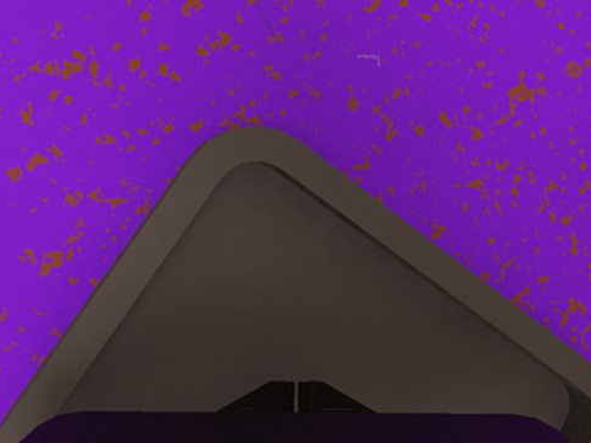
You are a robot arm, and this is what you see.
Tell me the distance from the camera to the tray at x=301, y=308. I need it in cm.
~15.5 centimetres.

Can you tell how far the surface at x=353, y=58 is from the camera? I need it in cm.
~15.5 centimetres.

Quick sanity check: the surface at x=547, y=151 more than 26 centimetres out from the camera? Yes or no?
No.

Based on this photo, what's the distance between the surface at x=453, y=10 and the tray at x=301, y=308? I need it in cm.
~8.9 centimetres.

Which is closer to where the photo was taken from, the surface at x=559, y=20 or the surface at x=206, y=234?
The surface at x=206, y=234.

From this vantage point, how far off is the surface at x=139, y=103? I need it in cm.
~14.2 centimetres.

